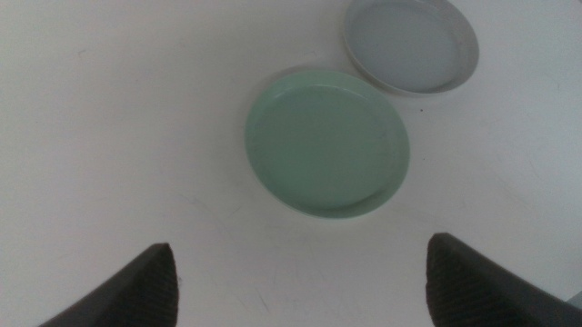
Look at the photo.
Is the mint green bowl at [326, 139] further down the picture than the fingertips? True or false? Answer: false
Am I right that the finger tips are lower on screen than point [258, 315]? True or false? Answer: false
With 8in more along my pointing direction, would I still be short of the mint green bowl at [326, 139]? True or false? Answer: true
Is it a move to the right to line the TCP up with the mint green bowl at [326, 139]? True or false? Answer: true
